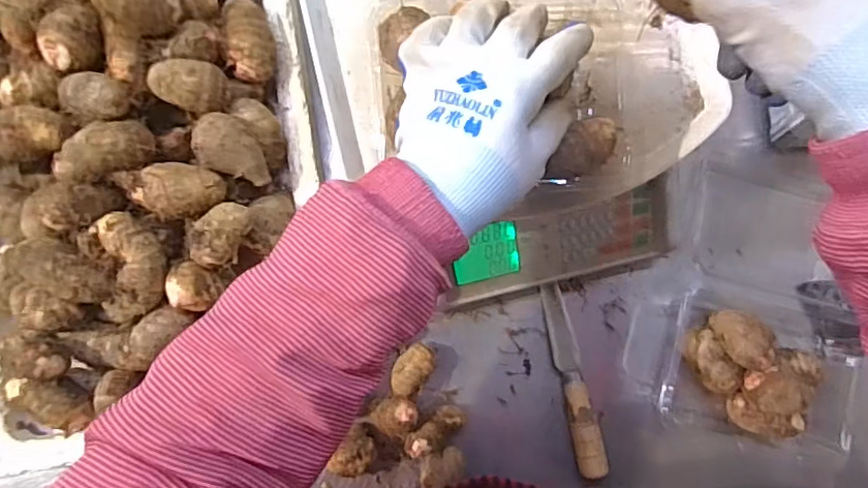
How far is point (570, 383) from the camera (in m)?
0.52
